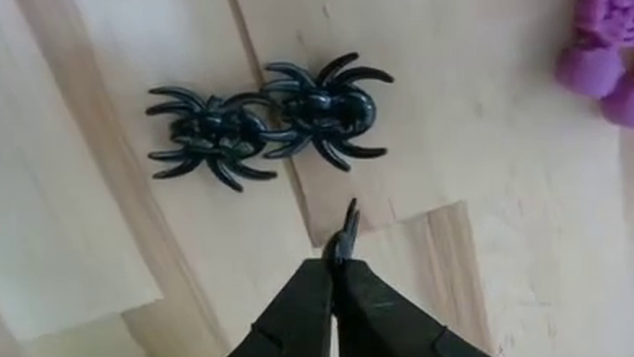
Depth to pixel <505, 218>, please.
14.7cm.
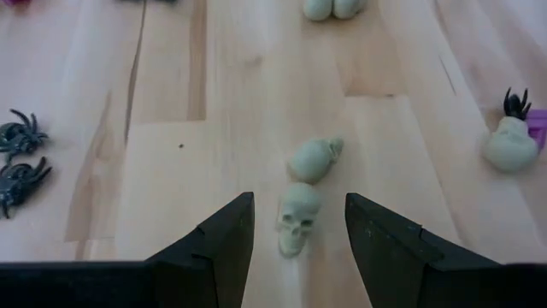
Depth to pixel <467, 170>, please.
16.0cm.
